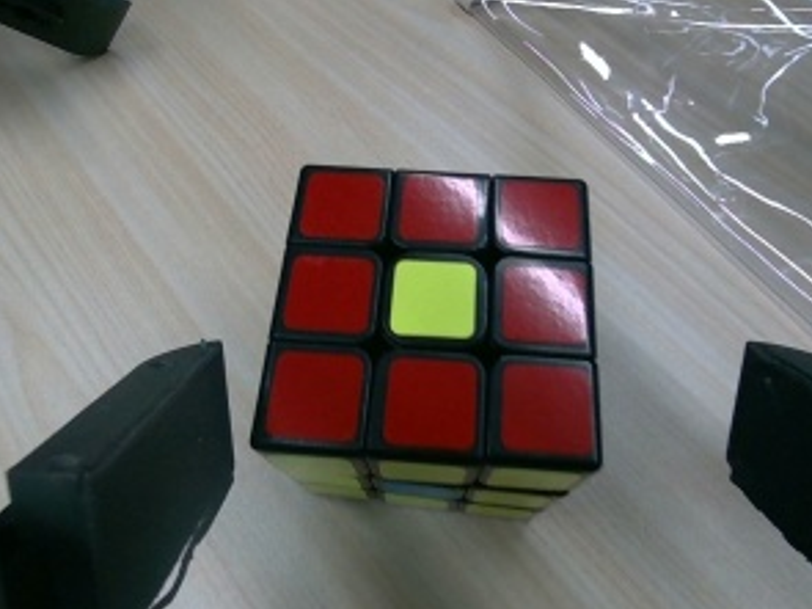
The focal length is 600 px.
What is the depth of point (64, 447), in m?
0.06
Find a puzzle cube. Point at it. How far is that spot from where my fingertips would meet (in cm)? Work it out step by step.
Where the fingertips would meet: at (475, 362), depth ~ 11.2 cm
Puzzle cube: at (430, 321), depth ~ 10.1 cm
Forward = object depth - fingertip depth = 10.1 - 11.2 = -1.1 cm
Right of the fingertips ~ -0.8 cm
Down from the fingertips ~ -0.8 cm
Total distance = sqrt(forward**2 + right**2 + down**2) = sqrt((-1.1)**2 + (-0.8)**2 + (-0.8)**2) = 1.6 cm
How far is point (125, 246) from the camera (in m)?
0.17
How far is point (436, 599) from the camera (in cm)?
13.6
